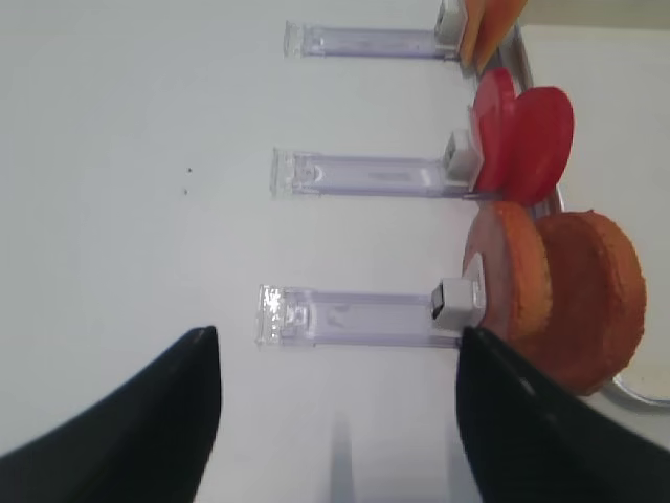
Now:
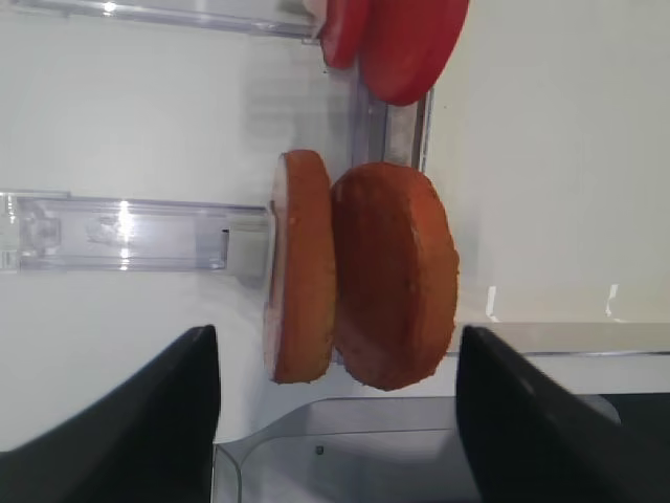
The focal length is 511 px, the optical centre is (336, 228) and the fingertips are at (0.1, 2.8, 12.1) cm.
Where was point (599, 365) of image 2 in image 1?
out of view
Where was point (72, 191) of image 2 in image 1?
[316, 289]
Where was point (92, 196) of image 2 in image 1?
[329, 292]
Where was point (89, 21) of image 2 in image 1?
[333, 198]
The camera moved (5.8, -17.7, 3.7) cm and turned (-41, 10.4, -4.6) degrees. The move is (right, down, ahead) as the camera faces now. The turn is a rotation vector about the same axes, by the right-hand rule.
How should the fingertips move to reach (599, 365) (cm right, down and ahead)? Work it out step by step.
In image 1: out of view, so can't triangulate
Estimated depth ≈ 31.3 cm
Right of the camera ≈ 15.9 cm
Down from the camera ≈ 8.3 cm
From the fingertips = (right, down, depth) − fingertips = (15.9, 8.3, 31.3) − (0.1, 2.8, 12.1) = (15.8, 5.5, 19.2) cm
Between the fingers? no
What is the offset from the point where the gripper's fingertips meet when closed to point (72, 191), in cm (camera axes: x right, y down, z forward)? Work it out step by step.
In image 1: (316, 289)
Lens distortion: small
Corrected for the turn = (316, 289) rotated by (41, -10.4, 4.6) degrees = (215, -131)
Parallax in y = -131 − 191 = -322 px
Pixels from centre = -131 − 228 = -359 px
Depth = (focal length × move down − pixels from centre × move ahead) ÷ parallax = (511 × (-17.7) − (-359) × 3.7) ÷ (-322) = (-9044.7 − (-1328.3)) ÷ (-322) = -7716.4 ÷ (-322) = 24.0 cm
Right of the camera ≈ -12.3 cm
Down from the camera ≈ -1.7 cm
From the fingertips = (right, down, depth) − fingertips = (-12.3, -1.7, 24.0) − (0.1, 2.8, 12.1) = (-12.4, -4.5, 11.9) cm
Between the fingers? no
